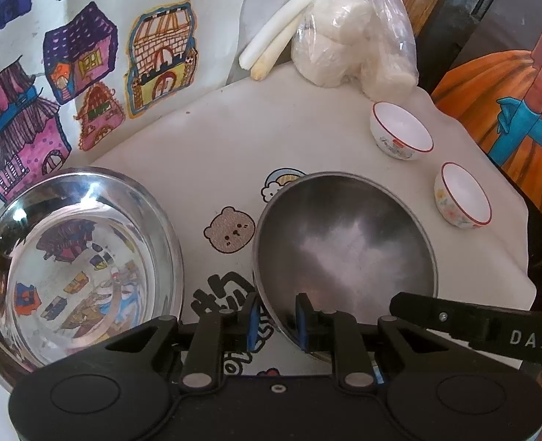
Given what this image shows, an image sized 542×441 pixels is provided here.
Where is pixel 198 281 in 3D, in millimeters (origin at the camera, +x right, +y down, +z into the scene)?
(-49, 41, 181)

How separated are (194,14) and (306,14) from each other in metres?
0.16

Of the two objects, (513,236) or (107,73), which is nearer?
(107,73)

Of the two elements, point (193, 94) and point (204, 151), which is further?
point (193, 94)

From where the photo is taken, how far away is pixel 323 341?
0.09 metres

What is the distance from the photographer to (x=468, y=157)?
1.241 feet

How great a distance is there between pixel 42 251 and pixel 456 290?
0.36 metres

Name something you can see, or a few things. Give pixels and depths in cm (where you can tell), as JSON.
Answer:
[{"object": "matte steel bowl", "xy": [344, 253], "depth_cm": 18.1}, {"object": "pumpkin painting", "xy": [497, 91]}, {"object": "shiny steel bowl", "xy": [73, 268], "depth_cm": 15.2}]

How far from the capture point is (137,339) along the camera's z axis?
0.256ft

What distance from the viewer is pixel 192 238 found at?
196mm

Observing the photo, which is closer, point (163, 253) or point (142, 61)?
point (163, 253)

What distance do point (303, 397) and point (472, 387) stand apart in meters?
0.04

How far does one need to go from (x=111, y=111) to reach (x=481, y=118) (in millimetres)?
823

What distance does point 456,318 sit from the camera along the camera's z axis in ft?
0.33

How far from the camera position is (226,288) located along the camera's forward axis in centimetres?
18.3

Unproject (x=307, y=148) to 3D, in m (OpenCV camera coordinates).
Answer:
(0.037, -0.073, 0.276)

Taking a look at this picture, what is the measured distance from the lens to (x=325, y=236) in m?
0.18

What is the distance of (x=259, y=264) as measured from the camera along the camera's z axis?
14.4cm
